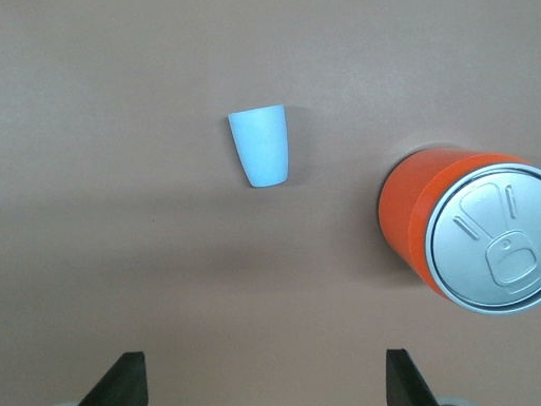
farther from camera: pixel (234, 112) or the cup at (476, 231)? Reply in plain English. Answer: I'd go with pixel (234, 112).
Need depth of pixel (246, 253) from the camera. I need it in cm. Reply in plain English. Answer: I'd say 64.0 centimetres.
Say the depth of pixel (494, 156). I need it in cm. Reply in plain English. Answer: Roughly 42.1 centimetres from the viewpoint.
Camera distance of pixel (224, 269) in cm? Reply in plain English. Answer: Around 64.7 centimetres.
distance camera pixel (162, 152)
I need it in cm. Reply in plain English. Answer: The camera is 62.3 centimetres from pixel (162, 152).
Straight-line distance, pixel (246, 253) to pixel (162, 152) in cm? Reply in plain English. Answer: They're about 19.9 centimetres apart.
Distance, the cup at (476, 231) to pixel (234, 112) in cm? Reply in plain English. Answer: Somewhere around 36.7 centimetres.
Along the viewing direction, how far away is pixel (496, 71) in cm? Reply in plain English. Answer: Looks like 56.9 centimetres.
